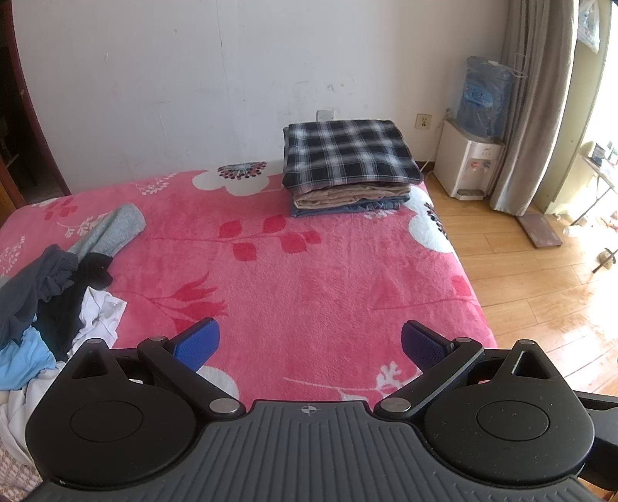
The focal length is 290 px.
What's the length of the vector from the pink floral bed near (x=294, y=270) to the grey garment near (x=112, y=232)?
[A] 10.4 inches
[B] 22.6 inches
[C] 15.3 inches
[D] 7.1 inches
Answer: C
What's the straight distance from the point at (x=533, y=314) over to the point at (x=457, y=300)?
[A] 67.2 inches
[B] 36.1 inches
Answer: B
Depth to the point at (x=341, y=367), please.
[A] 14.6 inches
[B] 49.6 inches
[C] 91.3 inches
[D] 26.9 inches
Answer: A
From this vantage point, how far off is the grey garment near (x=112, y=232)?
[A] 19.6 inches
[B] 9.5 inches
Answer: A
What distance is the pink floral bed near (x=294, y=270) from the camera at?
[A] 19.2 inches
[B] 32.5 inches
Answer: A
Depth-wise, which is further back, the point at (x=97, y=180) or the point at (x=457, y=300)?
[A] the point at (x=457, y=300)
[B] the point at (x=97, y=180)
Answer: B
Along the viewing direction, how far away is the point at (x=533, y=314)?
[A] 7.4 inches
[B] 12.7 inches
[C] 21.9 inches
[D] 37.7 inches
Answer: D
